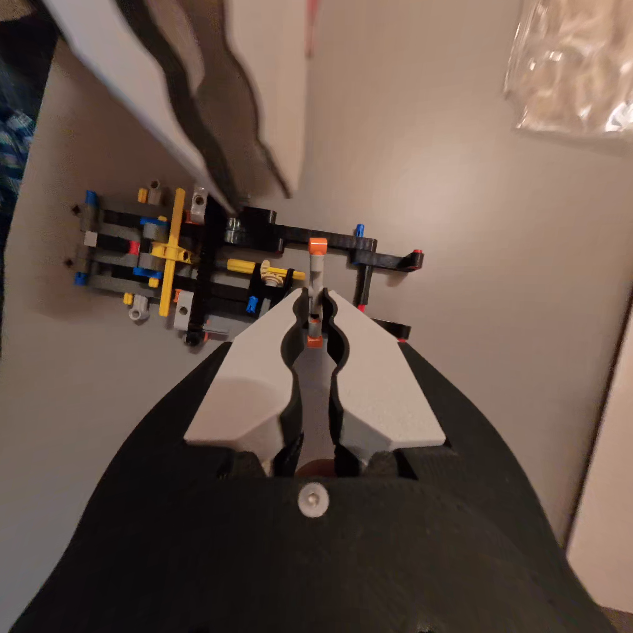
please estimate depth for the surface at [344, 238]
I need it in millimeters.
About 161 mm

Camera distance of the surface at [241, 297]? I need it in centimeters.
About 16.5 cm

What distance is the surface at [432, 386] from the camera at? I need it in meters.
About 0.078 m

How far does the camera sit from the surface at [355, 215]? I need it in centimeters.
About 16.9 cm

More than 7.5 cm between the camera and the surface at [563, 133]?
Yes

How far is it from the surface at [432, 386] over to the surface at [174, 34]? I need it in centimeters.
About 15.5 cm

